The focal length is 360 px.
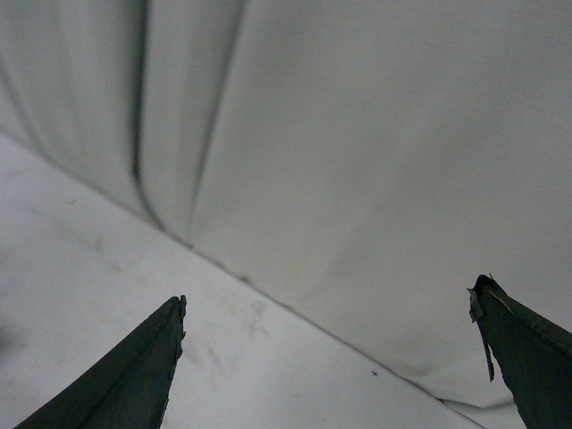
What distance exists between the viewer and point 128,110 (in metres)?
0.289

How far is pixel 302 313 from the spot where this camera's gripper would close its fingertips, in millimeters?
312

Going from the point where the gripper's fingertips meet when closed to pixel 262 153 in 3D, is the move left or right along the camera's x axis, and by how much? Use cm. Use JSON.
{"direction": "left", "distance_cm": 2.5}

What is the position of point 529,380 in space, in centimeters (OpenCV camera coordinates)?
(5.6, 3.7, 8.1)

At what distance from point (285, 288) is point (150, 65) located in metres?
0.241

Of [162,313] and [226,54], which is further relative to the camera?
[226,54]

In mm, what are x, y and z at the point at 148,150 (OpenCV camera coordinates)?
(-122, -61, 316)

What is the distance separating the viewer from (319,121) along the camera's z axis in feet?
0.727

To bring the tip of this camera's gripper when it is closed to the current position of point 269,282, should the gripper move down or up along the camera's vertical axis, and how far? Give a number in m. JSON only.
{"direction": "down", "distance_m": 0.047}

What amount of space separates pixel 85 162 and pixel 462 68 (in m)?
0.381

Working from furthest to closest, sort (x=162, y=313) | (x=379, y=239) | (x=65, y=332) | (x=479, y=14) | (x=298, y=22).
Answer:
(x=65, y=332), (x=379, y=239), (x=298, y=22), (x=479, y=14), (x=162, y=313)

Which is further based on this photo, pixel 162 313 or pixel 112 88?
pixel 112 88

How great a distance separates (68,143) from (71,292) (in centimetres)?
16.2

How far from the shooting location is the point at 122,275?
0.383 m

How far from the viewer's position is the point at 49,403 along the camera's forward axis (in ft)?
0.214

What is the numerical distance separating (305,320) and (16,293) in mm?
293

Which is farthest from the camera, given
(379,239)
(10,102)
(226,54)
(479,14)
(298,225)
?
(10,102)

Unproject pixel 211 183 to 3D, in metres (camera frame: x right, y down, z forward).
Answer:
(-0.064, -0.030, 0.303)

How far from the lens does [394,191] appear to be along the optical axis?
23.1 cm

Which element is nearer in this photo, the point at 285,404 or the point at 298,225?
the point at 298,225

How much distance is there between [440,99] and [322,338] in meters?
0.301

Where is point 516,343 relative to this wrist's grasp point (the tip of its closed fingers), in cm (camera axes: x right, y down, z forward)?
(4.7, 0.7, -1.7)

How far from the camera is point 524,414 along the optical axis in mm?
84

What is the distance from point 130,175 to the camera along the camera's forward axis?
34.9 cm

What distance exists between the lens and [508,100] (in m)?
0.174

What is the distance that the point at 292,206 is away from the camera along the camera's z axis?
278 millimetres

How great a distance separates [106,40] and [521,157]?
276mm
